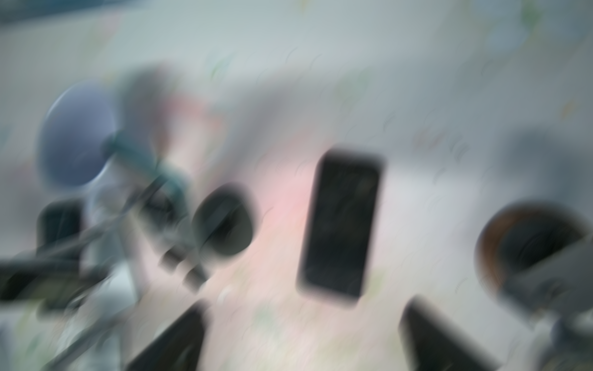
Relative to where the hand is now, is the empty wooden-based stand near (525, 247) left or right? Easy: right.
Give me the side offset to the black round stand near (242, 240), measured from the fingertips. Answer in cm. 7.1 cm left.
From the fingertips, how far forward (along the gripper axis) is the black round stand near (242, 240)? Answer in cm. 14.7 cm ahead.
